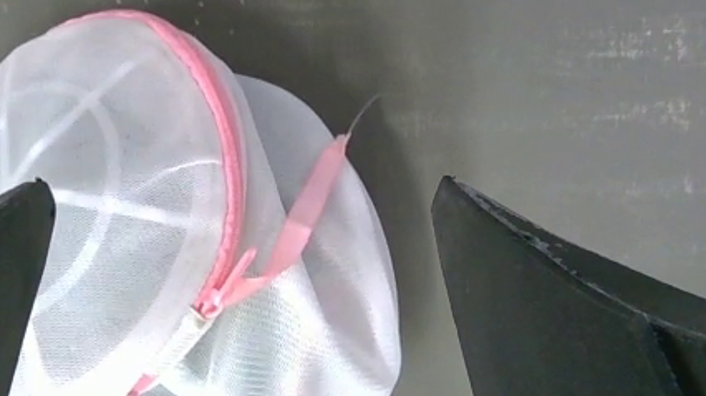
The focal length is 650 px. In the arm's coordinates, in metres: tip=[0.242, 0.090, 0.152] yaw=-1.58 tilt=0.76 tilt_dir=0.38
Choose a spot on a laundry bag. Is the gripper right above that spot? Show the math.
Laundry bag: at (212, 327)
Going straight down, the gripper lands at: (358, 97)
Error right in the picture ~ -0.031 m
Error up in the picture ~ -0.068 m
Picture right, in the arm's axes = (cos(yaw), sin(yaw)) = (cos(-1.58), sin(-1.58)) = (-0.009, -1.000)
Picture up, in the arm's axes = (-sin(yaw), cos(yaw)) = (1.000, -0.009)
Move = error right * picture right + error up * picture up = -0.031 * (-0.009, -1.000) + (-0.068) * (1.000, -0.009) = (-0.068, 0.032) m
Goal = tip + move = (0.242, 0.090) + (-0.068, 0.032) = (0.174, 0.122) m
Distance to move = sqrt((-0.068)**2 + 0.032**2) = 0.075 m
Lined up (within 0.02 m)? 0.075 >= 0.02, so no
